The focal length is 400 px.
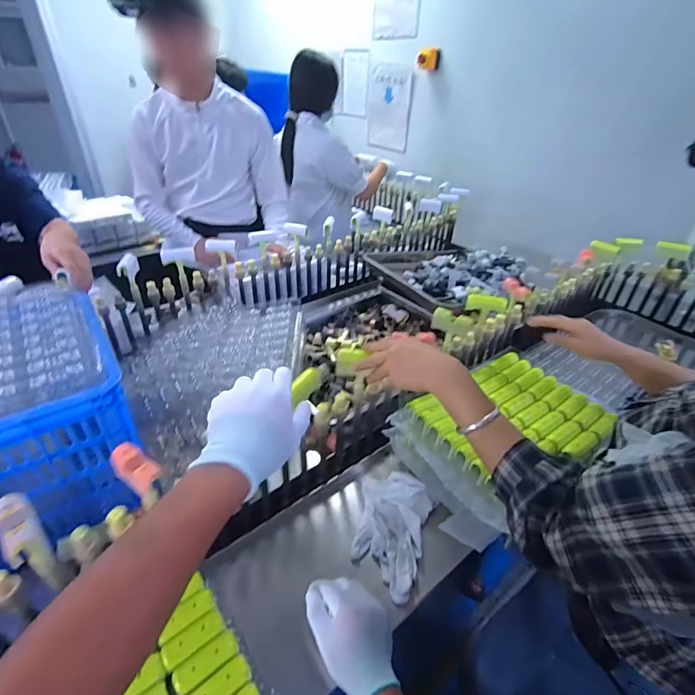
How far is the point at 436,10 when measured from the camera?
6.079 feet

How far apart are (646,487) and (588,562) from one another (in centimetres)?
10.3

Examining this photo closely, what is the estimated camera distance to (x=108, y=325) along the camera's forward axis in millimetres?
971

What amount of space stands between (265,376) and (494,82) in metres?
2.005

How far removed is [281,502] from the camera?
0.700m

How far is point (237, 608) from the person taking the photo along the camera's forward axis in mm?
605

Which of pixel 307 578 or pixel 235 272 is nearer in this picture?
pixel 307 578

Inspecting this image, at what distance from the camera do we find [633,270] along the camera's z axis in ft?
4.133

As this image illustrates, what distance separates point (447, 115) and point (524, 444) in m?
2.076

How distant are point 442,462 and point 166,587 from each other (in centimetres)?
48.7

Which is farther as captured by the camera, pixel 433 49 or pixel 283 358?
pixel 433 49

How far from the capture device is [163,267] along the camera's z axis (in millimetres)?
1004

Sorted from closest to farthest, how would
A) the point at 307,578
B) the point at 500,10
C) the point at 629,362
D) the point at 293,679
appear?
the point at 293,679
the point at 307,578
the point at 629,362
the point at 500,10

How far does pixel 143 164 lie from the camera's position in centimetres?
134.7

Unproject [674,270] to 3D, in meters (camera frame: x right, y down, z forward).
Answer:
(0.990, -0.233, 1.204)

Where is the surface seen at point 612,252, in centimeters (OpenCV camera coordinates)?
(74.4, -26.7, 111.4)

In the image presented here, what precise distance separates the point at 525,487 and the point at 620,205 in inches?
58.65

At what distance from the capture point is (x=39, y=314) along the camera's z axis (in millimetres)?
665

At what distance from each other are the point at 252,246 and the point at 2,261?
0.779 meters

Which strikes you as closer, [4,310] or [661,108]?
[4,310]

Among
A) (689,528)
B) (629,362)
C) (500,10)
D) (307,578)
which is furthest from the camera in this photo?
(500,10)

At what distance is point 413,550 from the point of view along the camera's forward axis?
63.5 cm

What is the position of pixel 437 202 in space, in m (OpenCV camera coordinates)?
(0.359, -0.575, 1.575)
